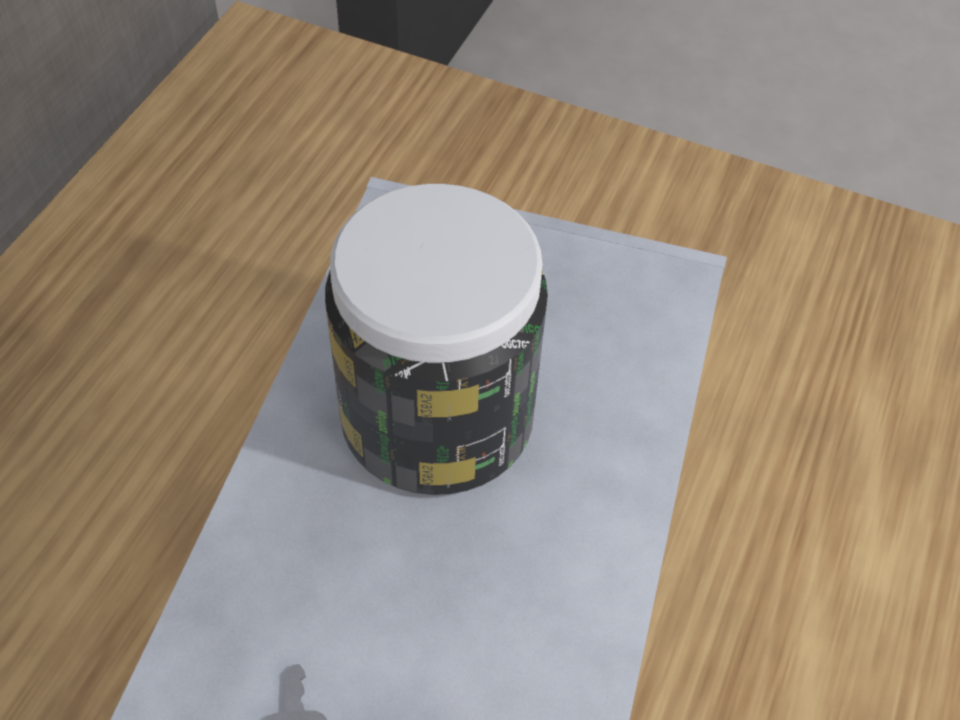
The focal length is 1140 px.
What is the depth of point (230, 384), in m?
0.804
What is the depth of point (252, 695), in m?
0.437
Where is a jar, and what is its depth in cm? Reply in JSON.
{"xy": [436, 336], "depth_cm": 40.4}
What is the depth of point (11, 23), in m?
0.842
